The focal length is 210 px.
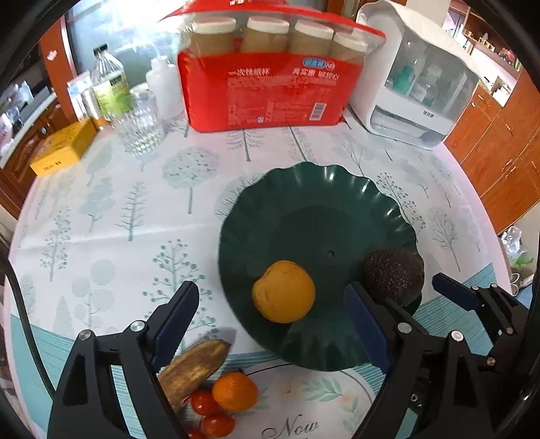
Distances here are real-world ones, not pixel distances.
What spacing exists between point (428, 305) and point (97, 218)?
1.566 ft

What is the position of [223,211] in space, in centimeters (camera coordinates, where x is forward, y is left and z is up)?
(24.4, 5.4, 2.0)

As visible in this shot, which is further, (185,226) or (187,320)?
(185,226)

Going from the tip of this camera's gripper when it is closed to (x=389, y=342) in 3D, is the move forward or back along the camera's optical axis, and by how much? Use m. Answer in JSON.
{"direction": "back", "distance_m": 0.069}

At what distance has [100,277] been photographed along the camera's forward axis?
0.186m

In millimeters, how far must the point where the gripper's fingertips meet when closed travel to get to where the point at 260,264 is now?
78

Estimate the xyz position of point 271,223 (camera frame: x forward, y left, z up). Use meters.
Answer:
(0.231, -0.003, 0.006)

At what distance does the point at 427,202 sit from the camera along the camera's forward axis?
0.957 ft

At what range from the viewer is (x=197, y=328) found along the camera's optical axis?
0.180 meters

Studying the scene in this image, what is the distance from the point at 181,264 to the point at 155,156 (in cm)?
19.0

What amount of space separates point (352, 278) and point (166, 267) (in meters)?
0.205

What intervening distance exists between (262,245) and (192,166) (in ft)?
0.519

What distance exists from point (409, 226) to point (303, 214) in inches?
5.77

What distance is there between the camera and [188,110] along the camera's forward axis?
274 millimetres

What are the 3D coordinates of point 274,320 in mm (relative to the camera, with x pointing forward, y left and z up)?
(162, -4, -77)

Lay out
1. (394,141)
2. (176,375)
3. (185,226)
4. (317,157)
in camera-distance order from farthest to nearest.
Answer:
(394,141) > (317,157) > (185,226) > (176,375)

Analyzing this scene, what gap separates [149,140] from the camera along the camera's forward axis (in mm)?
284

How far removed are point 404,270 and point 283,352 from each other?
0.447ft

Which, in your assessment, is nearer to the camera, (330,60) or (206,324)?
(206,324)

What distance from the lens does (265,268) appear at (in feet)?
0.682

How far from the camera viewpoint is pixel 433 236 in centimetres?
25.9

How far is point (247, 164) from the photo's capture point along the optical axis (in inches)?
11.16

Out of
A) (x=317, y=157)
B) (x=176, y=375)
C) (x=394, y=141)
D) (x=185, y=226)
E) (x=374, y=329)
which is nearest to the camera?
(x=374, y=329)

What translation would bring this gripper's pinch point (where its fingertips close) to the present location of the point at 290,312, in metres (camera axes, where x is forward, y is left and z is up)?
(0.025, -0.017, -0.032)

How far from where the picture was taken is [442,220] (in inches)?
10.94

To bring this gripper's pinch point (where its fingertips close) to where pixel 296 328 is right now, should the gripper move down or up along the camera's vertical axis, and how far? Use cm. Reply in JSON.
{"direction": "down", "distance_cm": 6.0}

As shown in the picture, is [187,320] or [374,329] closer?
[374,329]
